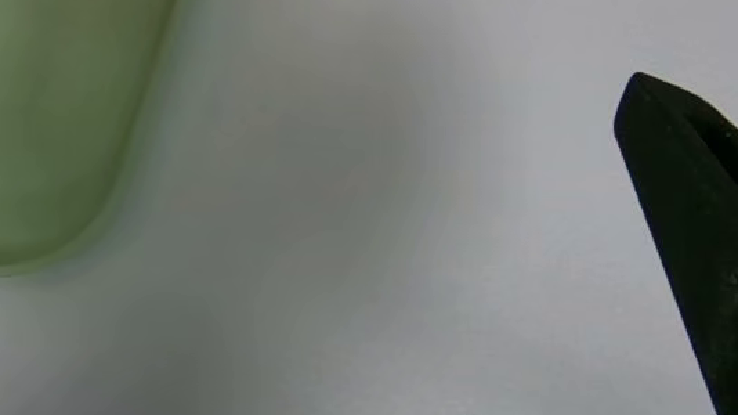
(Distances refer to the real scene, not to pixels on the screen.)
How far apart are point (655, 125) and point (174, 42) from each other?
0.154 m

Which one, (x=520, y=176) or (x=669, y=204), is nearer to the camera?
(x=669, y=204)

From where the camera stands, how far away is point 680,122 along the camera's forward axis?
0.111 metres

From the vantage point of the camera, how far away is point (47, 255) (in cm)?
22.9

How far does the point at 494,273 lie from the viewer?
24.1cm

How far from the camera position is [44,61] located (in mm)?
233

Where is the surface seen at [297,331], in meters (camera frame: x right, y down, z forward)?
(-0.019, 0.032, 0.235)

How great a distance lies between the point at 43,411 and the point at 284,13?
124 millimetres

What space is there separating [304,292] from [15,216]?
0.080 m

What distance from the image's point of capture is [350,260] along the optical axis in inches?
9.37

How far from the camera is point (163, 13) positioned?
236 mm

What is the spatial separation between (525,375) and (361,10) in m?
0.103

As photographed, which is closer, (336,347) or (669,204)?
(669,204)

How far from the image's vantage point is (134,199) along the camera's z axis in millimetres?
234

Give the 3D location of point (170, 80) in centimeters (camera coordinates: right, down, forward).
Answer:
(-5.4, -3.4, 23.7)

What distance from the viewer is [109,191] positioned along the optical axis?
231mm

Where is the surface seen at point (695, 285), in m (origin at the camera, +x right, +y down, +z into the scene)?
(0.035, 0.008, 0.107)

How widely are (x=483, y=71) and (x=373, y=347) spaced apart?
0.255ft

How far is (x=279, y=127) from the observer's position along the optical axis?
0.784 feet

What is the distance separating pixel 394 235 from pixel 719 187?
14.0 cm

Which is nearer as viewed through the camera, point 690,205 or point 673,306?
point 690,205
